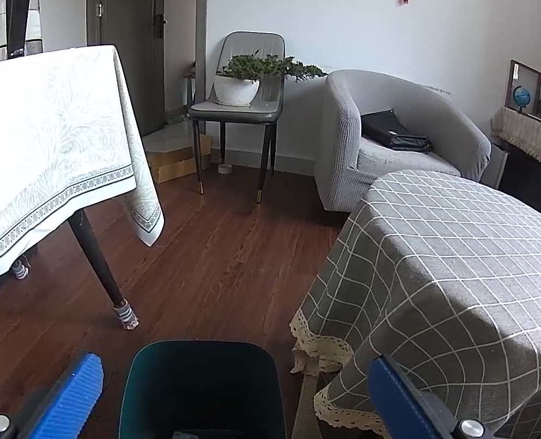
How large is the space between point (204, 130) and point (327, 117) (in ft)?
3.059

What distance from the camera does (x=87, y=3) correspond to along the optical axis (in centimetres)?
168.1

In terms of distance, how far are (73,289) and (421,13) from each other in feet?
6.791

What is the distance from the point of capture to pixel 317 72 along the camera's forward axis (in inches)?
61.18

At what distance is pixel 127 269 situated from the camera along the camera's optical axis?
1.076 metres

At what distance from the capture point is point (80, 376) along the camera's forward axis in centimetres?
8.6

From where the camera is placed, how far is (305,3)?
1542 millimetres

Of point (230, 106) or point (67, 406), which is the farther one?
point (230, 106)

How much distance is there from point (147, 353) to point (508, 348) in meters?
0.479

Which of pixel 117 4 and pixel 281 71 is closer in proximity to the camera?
pixel 281 71

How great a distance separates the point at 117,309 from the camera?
2.599ft

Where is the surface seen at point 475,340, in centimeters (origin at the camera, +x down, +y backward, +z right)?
(10.0, -24.6, 18.9)

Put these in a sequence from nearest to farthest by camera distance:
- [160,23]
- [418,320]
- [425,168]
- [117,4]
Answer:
[418,320]
[425,168]
[117,4]
[160,23]

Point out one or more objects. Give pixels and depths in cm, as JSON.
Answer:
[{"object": "bin", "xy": [201, 422], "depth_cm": 59.0}]

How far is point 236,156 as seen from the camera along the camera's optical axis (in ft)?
6.607

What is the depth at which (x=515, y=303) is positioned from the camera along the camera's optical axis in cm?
26.7

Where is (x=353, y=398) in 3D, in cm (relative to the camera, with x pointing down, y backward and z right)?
(20.7, -34.8, 10.4)
